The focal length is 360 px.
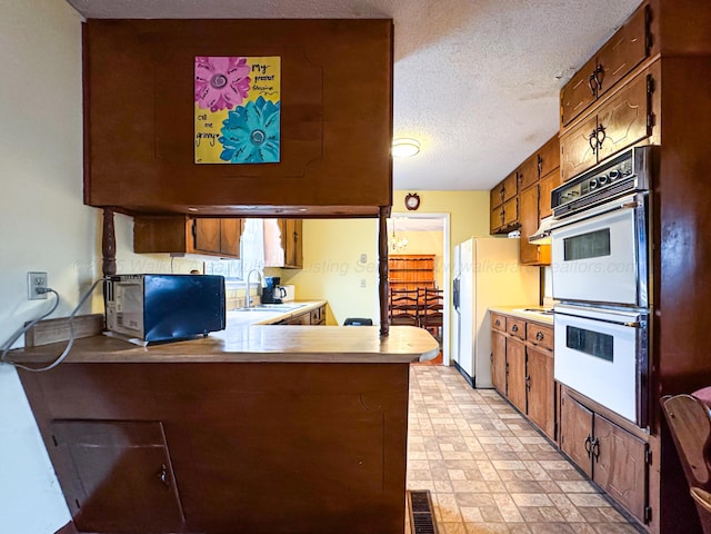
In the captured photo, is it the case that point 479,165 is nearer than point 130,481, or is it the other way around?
point 130,481

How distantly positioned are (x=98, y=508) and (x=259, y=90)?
174 cm

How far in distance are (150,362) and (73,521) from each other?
2.73 ft

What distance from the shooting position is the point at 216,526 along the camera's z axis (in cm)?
139

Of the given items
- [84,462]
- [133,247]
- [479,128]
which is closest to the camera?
[84,462]

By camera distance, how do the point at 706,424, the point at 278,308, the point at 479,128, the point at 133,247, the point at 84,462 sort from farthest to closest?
the point at 278,308
the point at 479,128
the point at 133,247
the point at 84,462
the point at 706,424

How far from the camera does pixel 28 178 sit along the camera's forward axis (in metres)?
1.23

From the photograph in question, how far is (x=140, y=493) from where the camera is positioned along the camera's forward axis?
1372mm

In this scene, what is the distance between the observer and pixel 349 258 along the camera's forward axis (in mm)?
4762

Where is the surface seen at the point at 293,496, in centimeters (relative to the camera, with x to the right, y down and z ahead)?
(-23, 85, 134)

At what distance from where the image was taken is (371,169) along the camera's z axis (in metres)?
1.42

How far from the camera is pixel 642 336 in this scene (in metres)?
1.47

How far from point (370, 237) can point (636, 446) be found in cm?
354

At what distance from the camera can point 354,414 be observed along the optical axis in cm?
126

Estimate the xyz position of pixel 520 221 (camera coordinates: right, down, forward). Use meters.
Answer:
(1.64, -0.45, 3.61)

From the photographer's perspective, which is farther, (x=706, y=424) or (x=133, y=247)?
(x=133, y=247)

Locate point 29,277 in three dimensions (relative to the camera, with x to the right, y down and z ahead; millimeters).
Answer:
(-1105, 36, 1230)

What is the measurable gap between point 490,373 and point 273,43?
3.41 metres

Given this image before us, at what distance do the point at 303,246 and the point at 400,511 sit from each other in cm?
377

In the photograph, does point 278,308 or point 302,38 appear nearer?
point 302,38

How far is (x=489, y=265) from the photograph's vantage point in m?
3.63

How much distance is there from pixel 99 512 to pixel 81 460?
26 cm

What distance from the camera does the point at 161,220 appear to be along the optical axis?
169cm
